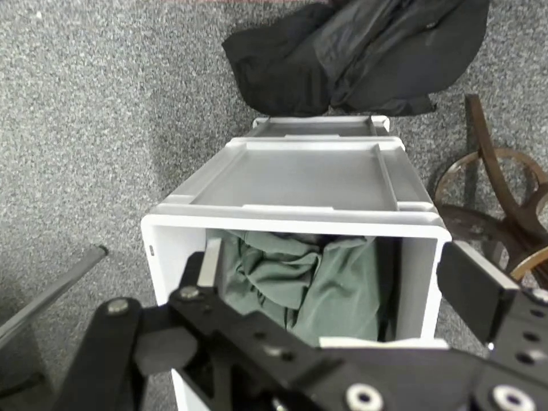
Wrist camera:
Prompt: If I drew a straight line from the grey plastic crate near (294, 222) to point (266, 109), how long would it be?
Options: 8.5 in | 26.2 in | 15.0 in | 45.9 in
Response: 26.2 in

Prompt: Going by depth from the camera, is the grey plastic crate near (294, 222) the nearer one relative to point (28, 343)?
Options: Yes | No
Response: Yes

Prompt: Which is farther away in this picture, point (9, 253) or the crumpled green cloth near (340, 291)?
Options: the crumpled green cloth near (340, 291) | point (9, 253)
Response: point (9, 253)

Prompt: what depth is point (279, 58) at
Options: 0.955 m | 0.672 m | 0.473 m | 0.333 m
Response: 0.955 m

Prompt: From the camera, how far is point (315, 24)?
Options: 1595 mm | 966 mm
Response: 966 mm

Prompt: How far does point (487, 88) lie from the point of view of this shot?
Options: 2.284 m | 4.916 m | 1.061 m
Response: 1.061 m

